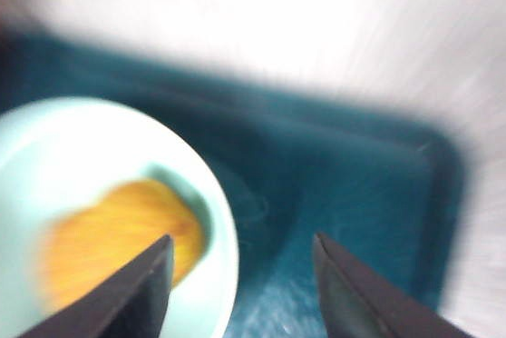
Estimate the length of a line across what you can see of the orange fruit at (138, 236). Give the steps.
Real size ≈ 6.9 cm
Edge pixels: (38, 257), (200, 224)
Apparent size = √((200 − 38)² + (257 − 224)²) = 165 px
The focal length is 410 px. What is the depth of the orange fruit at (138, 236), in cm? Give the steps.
Distance = focal length × real size ÷ apparent size = 410 × 6.9 ÷ 165 = 17.1 cm
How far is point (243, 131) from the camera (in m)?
0.210
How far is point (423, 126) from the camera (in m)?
0.194
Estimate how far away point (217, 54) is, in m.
0.221
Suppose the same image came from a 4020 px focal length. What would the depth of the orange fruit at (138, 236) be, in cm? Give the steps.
Distance = focal length × real size ÷ apparent size = 4020 × 6.9 ÷ 165 = 168.1 cm
